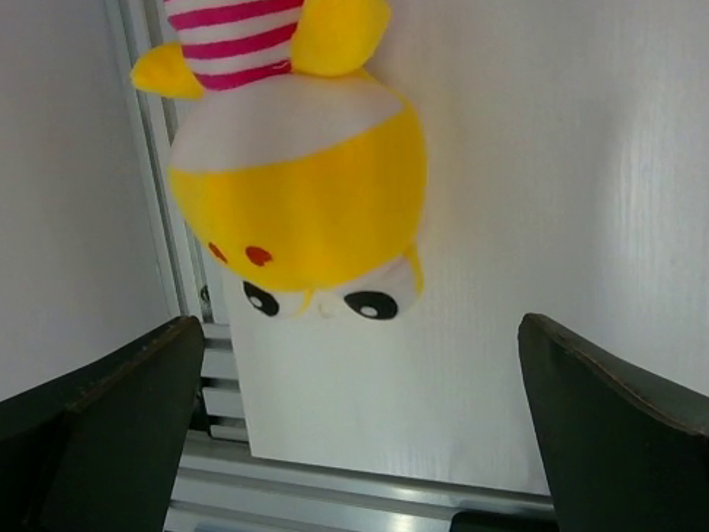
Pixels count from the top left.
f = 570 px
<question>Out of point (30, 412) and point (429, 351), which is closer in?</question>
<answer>Point (30, 412)</answer>
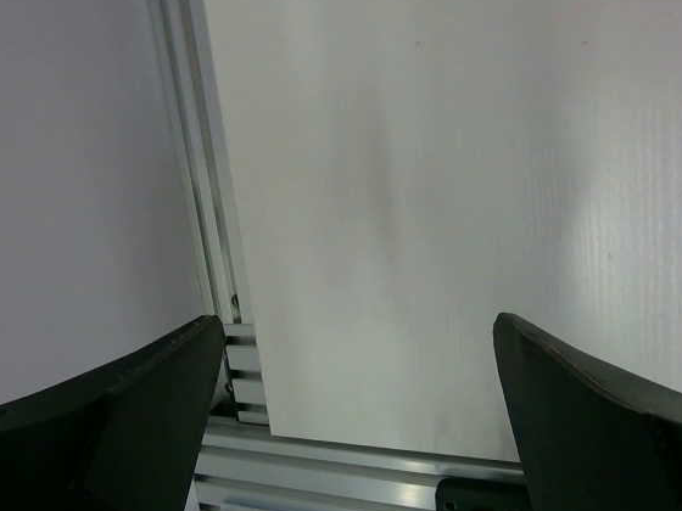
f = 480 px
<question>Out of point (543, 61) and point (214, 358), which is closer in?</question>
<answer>Point (214, 358)</answer>
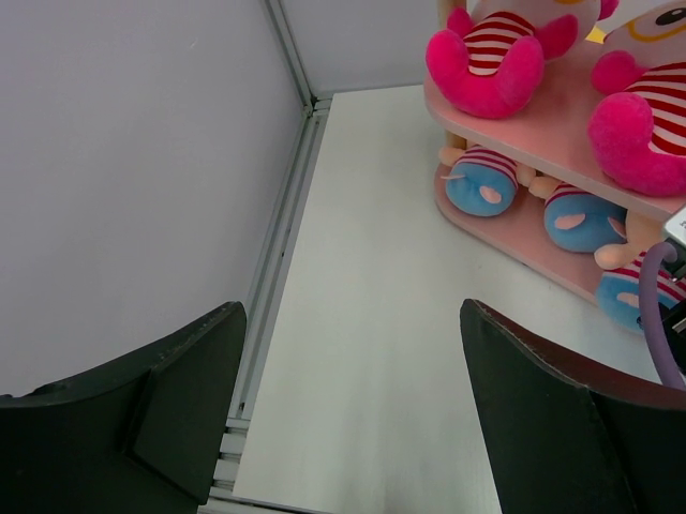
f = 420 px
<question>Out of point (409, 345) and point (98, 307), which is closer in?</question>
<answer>Point (98, 307)</answer>
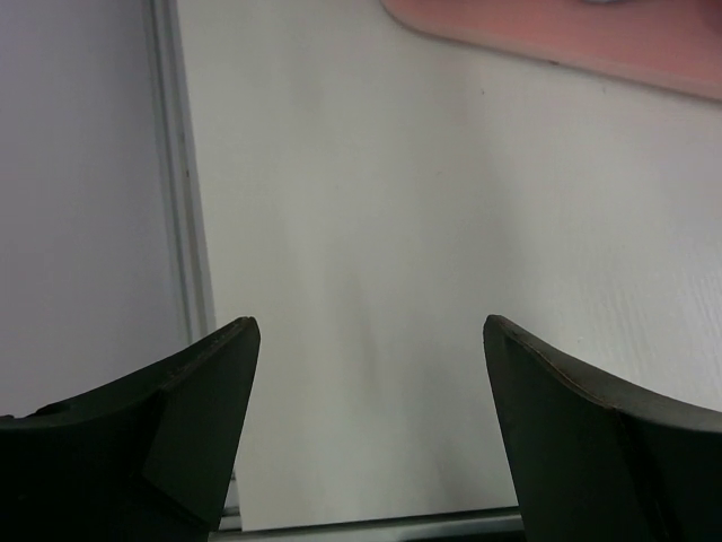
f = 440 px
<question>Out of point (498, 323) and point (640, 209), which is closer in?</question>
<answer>Point (498, 323)</answer>
